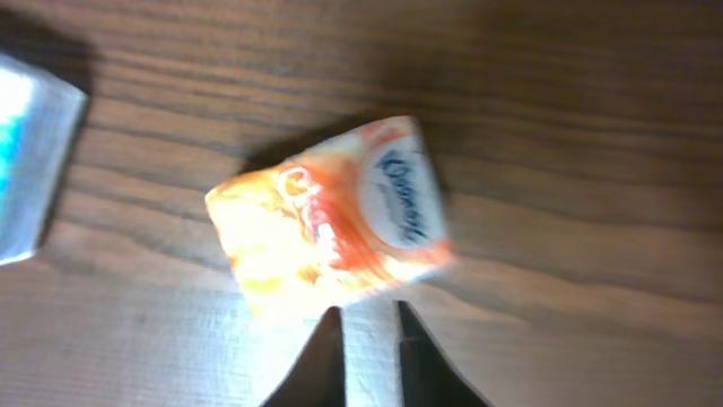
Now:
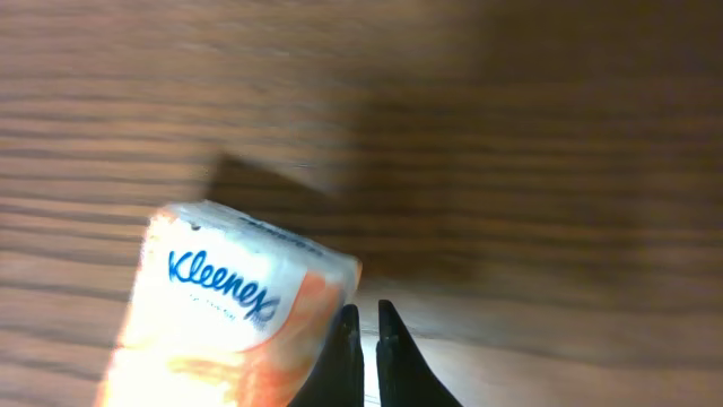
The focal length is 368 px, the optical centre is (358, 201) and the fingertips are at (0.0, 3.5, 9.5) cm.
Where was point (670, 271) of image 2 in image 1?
[630, 151]
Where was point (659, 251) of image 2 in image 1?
[618, 135]
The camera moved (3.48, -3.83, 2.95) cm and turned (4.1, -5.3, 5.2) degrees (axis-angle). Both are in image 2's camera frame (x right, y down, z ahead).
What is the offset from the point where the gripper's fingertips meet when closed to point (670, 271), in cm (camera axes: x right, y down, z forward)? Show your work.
Match in image 1: (630, 151)
Lens distortion: small
With the camera's turn undone = (630, 151) rotated by (-4.1, 5.3, -5.2) degrees = (678, 147)
Parallax in y = 147 - 271 = -124 px
Pixels from centre = 147 - 201 = -54 px
Depth = (focal length * move down - pixels from centre * move ahead) / parallax = (368 * (-3.83) - (-54) * 2.95) / (-124) = (-1409.44 - (-159.3)) / (-124) = -1250.14 / (-124) = 10.1 cm
Right of the camera ~ 8.7 cm
Down from the camera ~ 2.0 cm
From the fingertips = (right, down, depth) - fingertips = (8.7, 2.0, 10.1) - (0.0, 3.5, 9.5) = (8.7, -1.5, 0.6) cm
Would closing now pinch that exact spot? no
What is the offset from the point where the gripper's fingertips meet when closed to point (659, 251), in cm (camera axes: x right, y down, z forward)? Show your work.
Match in image 1: (618, 135)
Lens distortion: small
With the camera's turn undone = (618, 135) rotated by (-4.1, 5.3, -5.2) degrees = (662, 132)
Parallax in y = 132 - 251 = -119 px
Pixels from centre = 132 - 201 = -69 px
Depth = (focal length * move down - pixels from centre * move ahead) / parallax = (368 * (-3.83) - (-69) * 2.95) / (-119) = (-1409.44 - (-203.55)) / (-119) = -1205.89 / (-119) = 10.1 cm
Right of the camera ~ 8.4 cm
Down from the camera ~ 1.4 cm
From the fingertips = (right, down, depth) - fingertips = (8.4, 1.4, 10.1) - (0.0, 3.5, 9.5) = (8.4, -2.1, 0.6) cm
Would closing now pinch that exact spot? no
